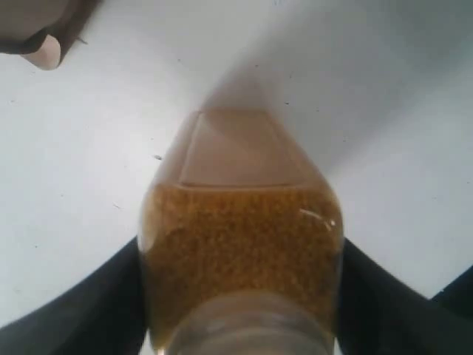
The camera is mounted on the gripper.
Is the pouch seen at column 44, row 30 found on the right side of the jaws from the camera's view? Write 1 for yes and 0 for no. Answer: 0
Would the hand remain short of the pouch seen at column 44, row 30 following a 5 centimeters forward move along its axis? Write 1 for yes and 0 for no. Answer: 1
How far is the pouch seen at column 44, row 30 from the tool's pointing line, up or down, in the wrist camera image? Answer: up: 6.9 centimeters
